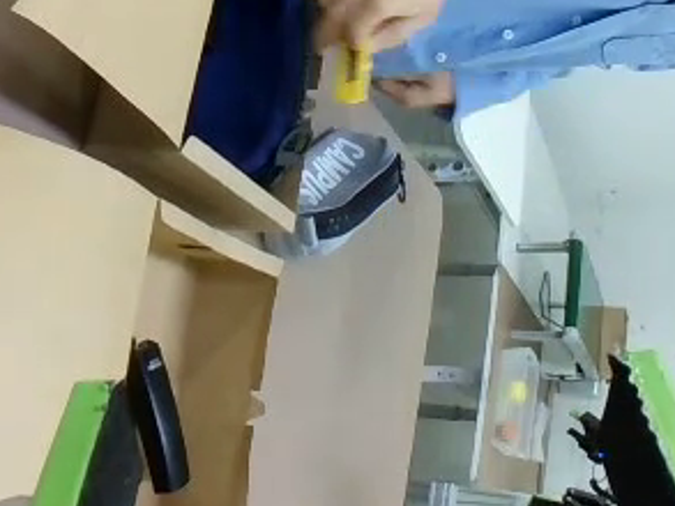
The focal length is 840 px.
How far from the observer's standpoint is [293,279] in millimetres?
888

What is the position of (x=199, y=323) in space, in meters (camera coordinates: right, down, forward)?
(-0.117, 0.061, 0.704)

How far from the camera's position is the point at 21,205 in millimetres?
419

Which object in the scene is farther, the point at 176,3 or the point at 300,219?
the point at 300,219

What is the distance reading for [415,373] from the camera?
1.267 m

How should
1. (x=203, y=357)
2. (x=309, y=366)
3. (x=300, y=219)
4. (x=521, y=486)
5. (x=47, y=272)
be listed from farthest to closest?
(x=521, y=486)
(x=309, y=366)
(x=300, y=219)
(x=203, y=357)
(x=47, y=272)

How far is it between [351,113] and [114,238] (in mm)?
571

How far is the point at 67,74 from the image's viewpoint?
0.558 metres

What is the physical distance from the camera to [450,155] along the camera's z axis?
1.735 meters

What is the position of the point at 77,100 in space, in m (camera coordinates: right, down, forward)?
(-0.186, -0.107, 0.569)

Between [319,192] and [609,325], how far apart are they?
1.954m

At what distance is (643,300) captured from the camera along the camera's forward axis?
344.4cm

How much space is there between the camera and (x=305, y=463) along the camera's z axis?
931 mm

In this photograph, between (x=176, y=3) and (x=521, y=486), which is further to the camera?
(x=521, y=486)

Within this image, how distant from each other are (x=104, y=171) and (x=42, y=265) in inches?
2.85

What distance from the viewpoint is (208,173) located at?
573 millimetres

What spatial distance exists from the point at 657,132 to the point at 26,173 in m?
3.236

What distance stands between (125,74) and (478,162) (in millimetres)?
1174

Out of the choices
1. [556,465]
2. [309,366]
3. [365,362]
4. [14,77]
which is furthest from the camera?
[556,465]

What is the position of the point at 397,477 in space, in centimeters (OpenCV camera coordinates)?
(8.9, 33.4, 121.0)

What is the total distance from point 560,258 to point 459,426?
876 millimetres

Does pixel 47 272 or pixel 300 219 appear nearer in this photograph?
pixel 47 272

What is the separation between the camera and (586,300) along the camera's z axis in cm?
228.1
